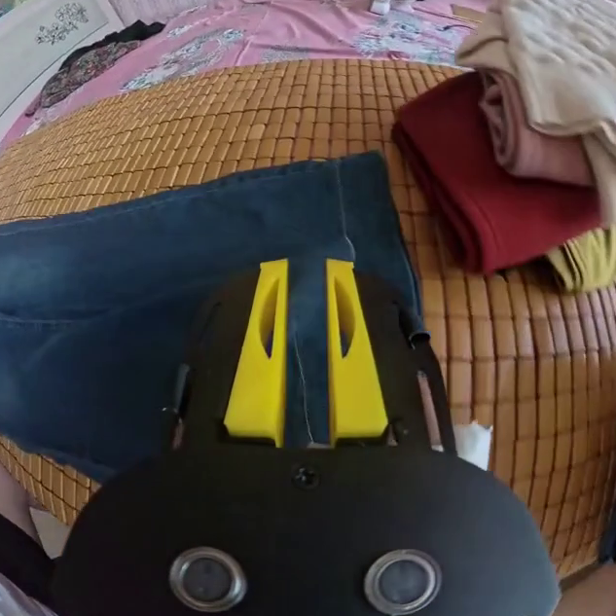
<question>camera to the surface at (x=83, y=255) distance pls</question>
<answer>roughly 29cm</answer>
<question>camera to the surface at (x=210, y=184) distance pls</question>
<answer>roughly 30cm</answer>
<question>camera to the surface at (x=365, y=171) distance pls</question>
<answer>roughly 27cm</answer>
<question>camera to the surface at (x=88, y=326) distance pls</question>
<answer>roughly 26cm</answer>
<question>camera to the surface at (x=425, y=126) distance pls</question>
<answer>roughly 24cm</answer>
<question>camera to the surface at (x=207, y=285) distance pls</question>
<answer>roughly 26cm</answer>
